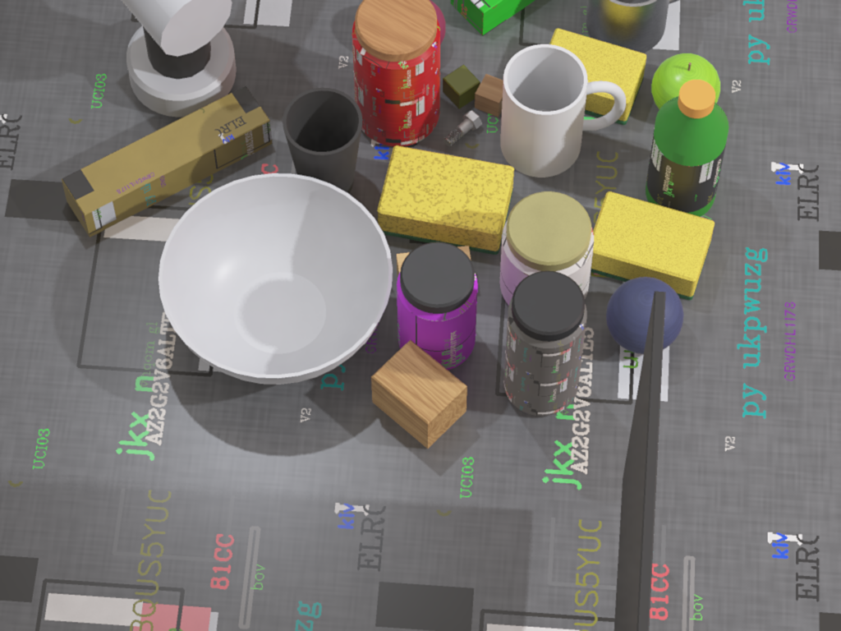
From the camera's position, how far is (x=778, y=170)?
221.7cm

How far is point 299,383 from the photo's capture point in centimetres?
211.9

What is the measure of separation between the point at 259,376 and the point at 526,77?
376 mm

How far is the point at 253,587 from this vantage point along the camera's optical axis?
203.1 cm

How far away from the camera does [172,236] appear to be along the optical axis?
2.10m

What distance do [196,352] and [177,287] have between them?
0.284 feet

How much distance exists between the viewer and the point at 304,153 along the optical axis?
211.4 centimetres

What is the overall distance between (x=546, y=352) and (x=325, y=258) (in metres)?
0.26

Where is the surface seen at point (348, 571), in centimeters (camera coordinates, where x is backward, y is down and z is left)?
(-203.8, 20.9, 5.9)

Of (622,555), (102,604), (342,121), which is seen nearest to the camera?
(622,555)

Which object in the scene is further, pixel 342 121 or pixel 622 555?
pixel 342 121

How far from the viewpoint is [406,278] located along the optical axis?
2.03 metres

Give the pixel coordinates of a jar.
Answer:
[397, 69]

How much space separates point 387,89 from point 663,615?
50.7cm

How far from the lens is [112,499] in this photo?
2.07m

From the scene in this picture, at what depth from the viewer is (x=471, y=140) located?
7.324 ft

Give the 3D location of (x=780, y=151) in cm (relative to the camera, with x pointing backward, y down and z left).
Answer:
(-222.6, -14.6, -32.2)

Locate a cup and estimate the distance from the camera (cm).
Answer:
(324, 135), 219.2 cm

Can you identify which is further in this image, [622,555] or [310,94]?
[310,94]
